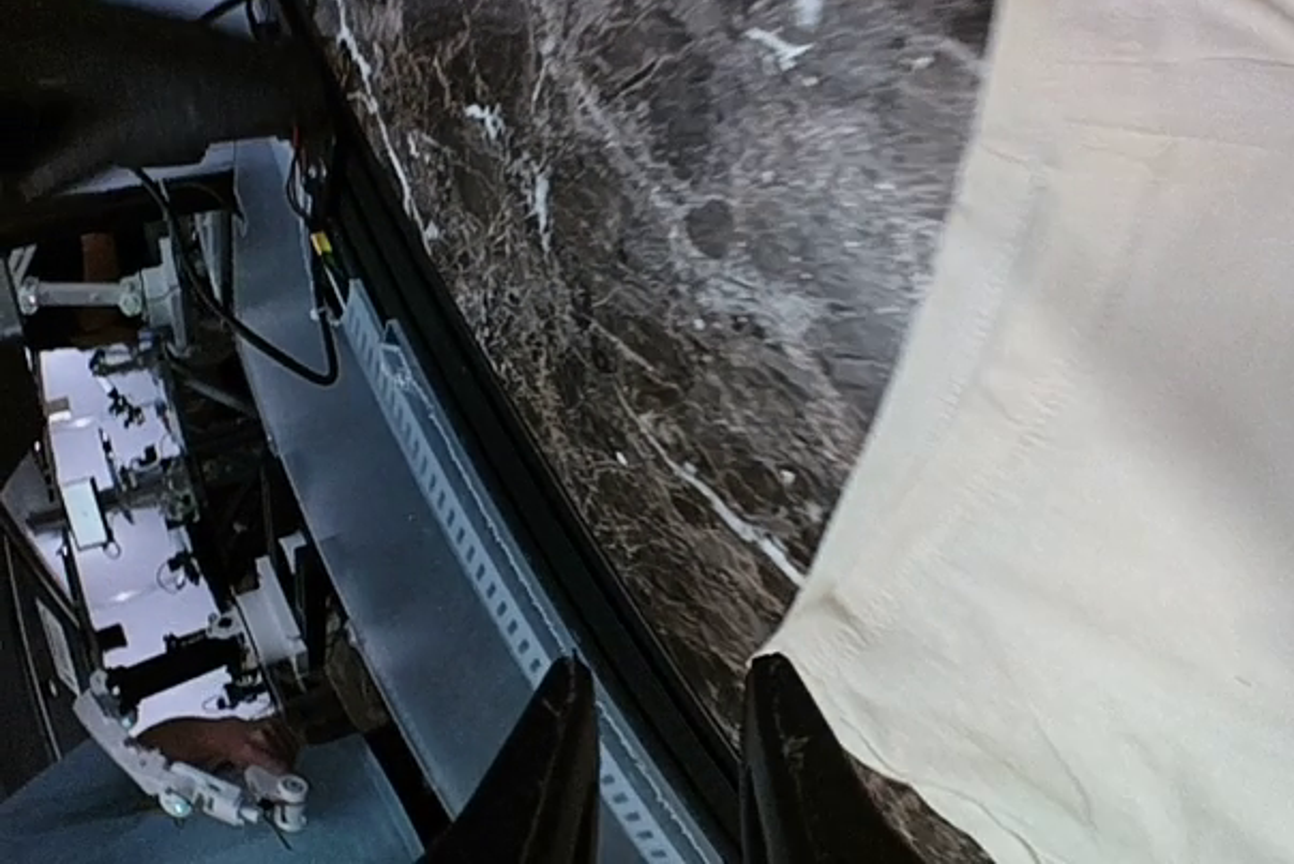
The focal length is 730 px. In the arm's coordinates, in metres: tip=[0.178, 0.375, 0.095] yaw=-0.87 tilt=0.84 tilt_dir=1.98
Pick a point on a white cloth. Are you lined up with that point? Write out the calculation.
White cloth: at (1082, 607)
Going straight down, the gripper lands at: (953, 520)
Error right in the image ≈ 0.034 m
Error up in the image ≈ -0.011 m
Image right, in the arm's axes = (cos(yaw), sin(yaw)) = (cos(-0.87), sin(-0.87)) = (0.645, -0.764)
Image up, in the arm's axes = (-sin(yaw), cos(yaw)) = (0.764, 0.645)
Move = error right * image right + error up * image up = 0.034 * (0.645, -0.764) + (-0.011) * (0.764, 0.645) = (0.014, -0.033) m
New position = tip + move = (0.178, 0.375) + (0.014, -0.033) = (0.192, 0.342) m
Length of the move = sqrt(0.014^2 + (-0.033)^2) = 0.036 m
Lined up (within 0.02 m)? 0.036 >= 0.02, so no
